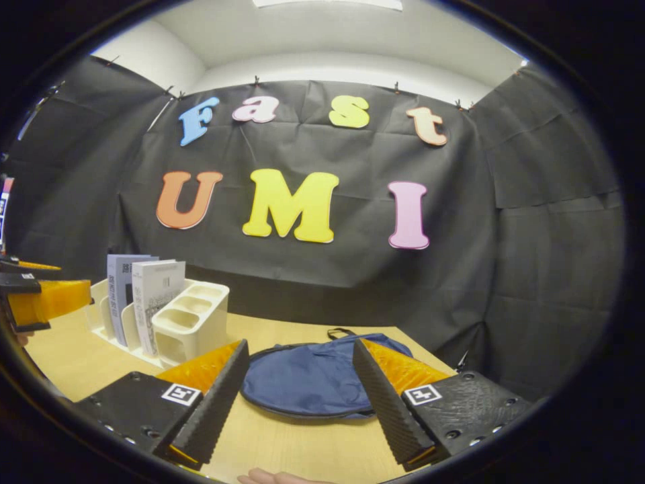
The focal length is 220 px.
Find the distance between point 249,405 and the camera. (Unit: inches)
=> 11.3
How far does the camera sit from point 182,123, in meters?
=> 0.864
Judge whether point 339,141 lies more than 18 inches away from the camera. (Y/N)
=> Y
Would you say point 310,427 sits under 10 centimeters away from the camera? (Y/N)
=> N
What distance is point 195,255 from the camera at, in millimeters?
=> 805
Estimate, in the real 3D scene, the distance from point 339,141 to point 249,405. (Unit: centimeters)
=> 107.1
